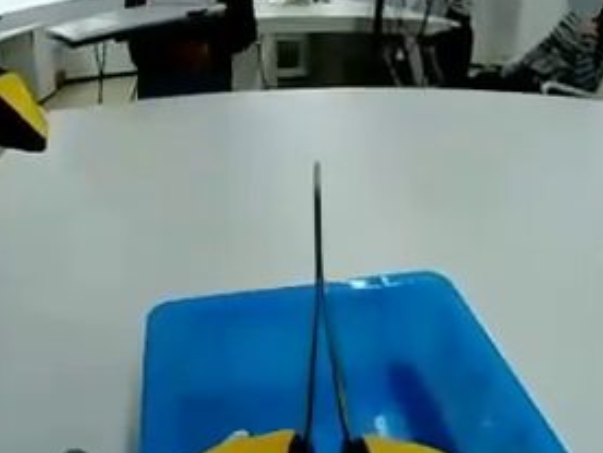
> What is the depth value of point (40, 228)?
326mm.
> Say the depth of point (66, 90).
3923mm.
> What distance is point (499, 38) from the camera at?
4127mm.
